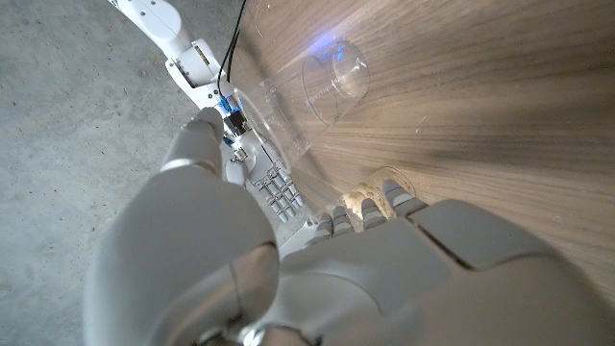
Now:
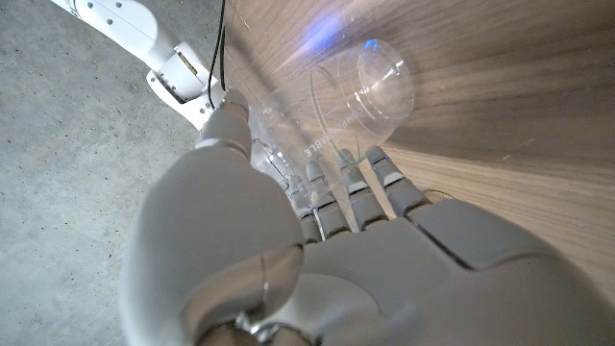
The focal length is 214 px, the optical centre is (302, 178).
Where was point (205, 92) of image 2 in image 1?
[214, 81]
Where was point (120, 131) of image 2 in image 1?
[124, 110]
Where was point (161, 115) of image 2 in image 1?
[165, 102]
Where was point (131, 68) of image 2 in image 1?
[143, 55]
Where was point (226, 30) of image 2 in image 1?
[240, 35]
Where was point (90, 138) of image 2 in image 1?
[94, 113]
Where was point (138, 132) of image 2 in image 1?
[141, 114]
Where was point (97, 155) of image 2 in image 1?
[98, 129]
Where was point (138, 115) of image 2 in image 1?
[144, 99]
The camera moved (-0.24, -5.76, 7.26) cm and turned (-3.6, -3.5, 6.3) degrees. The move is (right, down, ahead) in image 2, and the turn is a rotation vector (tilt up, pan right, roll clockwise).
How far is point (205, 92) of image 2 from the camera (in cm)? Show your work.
Same point in image 1: (214, 81)
Lens distortion: small, but non-square pixels can throw off triangulation
Depth by eye ~ 33.5 cm
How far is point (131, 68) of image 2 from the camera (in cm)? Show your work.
Same point in image 1: (143, 55)
Lens distortion: small, but non-square pixels can throw off triangulation
Depth by eye ~ 69.8 cm
